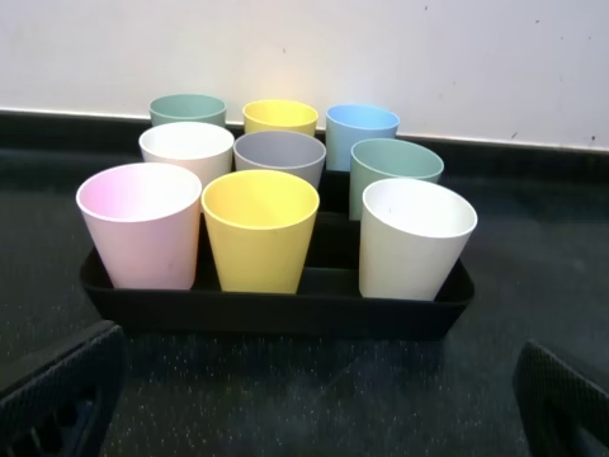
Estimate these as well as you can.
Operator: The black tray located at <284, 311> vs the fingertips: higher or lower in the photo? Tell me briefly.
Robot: The black tray located at <284, 311> is higher in the photo.
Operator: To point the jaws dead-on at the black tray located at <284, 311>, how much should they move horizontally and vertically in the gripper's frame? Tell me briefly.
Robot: You'd move 1.9 cm to the left and 9.2 cm down.
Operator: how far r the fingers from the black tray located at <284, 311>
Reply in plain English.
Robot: Straight-line range from the fingertips to the black tray located at <284, 311>: 17.0 cm.
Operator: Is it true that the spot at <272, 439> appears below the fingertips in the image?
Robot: Yes.
